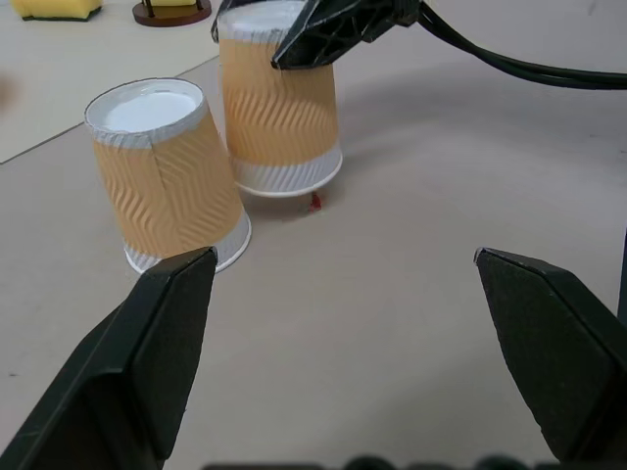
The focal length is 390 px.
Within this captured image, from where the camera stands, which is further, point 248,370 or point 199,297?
point 248,370

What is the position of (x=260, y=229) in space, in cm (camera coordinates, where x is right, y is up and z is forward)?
(-3.4, 0.4, 23.9)

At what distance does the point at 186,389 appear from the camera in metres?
0.08

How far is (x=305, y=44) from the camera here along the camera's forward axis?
17.5 centimetres

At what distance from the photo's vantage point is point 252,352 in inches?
7.17

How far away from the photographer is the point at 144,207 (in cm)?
19.1

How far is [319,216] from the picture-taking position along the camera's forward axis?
0.808ft

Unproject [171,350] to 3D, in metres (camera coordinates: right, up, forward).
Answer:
(-0.026, -0.021, 0.071)

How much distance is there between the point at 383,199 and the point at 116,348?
0.21 m

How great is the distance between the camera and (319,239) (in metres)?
0.23

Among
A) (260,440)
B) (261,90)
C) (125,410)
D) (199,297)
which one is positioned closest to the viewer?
(125,410)

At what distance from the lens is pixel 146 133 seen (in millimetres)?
170

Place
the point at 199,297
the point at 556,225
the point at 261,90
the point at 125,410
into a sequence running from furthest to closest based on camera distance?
the point at 556,225, the point at 261,90, the point at 199,297, the point at 125,410

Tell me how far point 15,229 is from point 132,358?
9.76 inches

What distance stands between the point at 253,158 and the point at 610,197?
0.23 metres

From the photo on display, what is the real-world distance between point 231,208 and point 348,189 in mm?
83

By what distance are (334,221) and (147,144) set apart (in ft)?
0.38

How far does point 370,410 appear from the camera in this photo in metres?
0.16

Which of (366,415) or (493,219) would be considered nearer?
(366,415)

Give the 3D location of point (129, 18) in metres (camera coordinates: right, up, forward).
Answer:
(-0.253, 0.299, 0.520)

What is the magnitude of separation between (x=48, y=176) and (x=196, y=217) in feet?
0.52

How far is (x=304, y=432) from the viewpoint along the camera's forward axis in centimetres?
15.6
